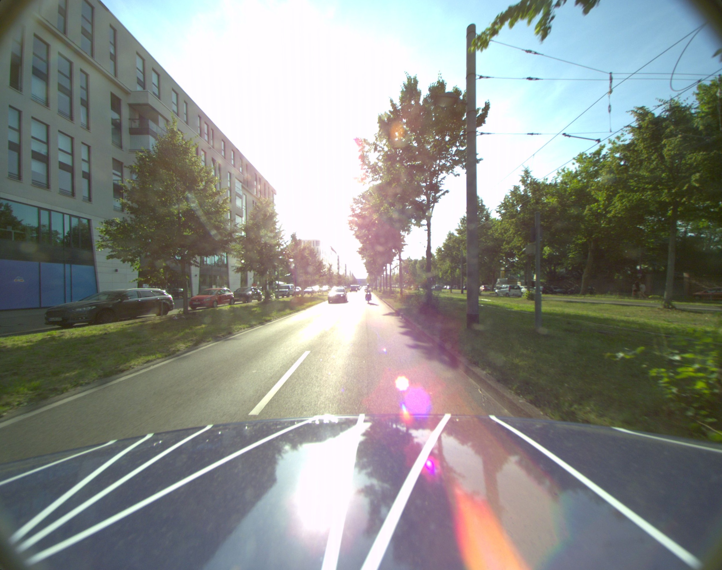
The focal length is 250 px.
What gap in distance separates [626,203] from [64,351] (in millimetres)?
22547

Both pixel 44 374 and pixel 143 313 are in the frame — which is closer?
pixel 44 374

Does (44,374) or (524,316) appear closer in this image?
(44,374)

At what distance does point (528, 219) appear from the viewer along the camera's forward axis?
19.9 meters

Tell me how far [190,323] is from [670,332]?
17652 mm

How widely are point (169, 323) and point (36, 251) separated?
1505 cm

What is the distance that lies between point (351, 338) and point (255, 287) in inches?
1808

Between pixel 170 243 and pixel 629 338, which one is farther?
pixel 170 243

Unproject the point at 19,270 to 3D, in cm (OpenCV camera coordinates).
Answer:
(-2179, -111, 1611)

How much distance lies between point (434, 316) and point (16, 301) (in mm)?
25423

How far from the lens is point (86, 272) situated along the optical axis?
65.7 feet

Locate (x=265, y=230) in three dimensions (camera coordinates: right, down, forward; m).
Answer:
(-8.28, -4.91, 21.74)

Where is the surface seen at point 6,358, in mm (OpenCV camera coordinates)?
(-8032, 1605, 5727)

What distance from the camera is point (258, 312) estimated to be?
1553cm

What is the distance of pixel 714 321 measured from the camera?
393 inches

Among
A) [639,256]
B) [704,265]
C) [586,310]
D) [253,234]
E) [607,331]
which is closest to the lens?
[607,331]

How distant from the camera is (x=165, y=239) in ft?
33.5

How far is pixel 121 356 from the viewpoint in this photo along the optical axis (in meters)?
6.23

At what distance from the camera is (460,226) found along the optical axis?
32.6 meters

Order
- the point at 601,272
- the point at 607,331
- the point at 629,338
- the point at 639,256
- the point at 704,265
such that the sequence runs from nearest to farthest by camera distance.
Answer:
the point at 629,338, the point at 607,331, the point at 639,256, the point at 704,265, the point at 601,272

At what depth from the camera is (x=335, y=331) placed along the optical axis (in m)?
9.30

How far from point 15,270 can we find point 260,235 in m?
14.6

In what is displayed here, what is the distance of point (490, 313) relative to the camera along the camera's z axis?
13.9 metres
